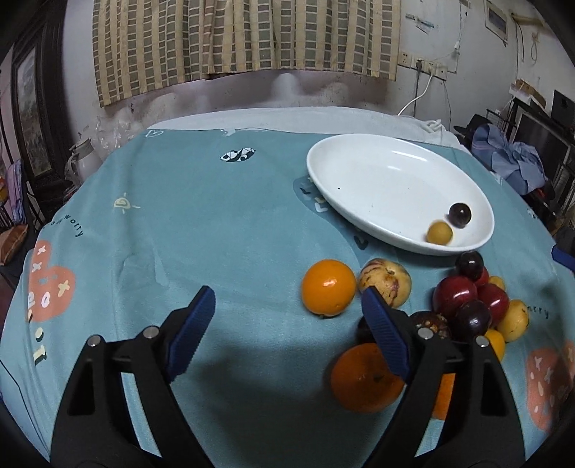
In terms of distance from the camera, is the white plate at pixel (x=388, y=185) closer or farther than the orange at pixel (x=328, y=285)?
Farther.
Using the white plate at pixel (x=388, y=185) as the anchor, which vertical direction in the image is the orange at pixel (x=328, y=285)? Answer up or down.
Down.
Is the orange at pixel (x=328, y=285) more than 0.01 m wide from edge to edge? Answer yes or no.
Yes.
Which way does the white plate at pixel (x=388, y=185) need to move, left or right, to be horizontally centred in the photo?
Left.
